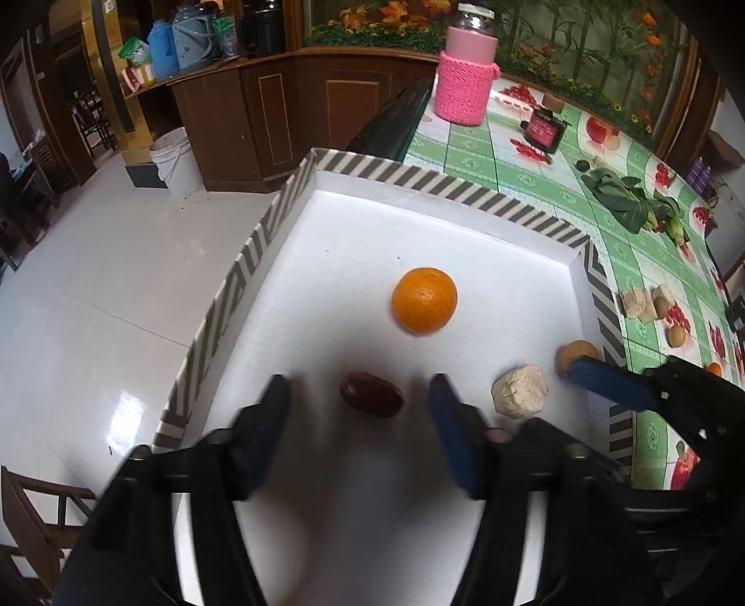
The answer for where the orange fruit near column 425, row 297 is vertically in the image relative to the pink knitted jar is down.
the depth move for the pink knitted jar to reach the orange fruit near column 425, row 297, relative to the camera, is closer
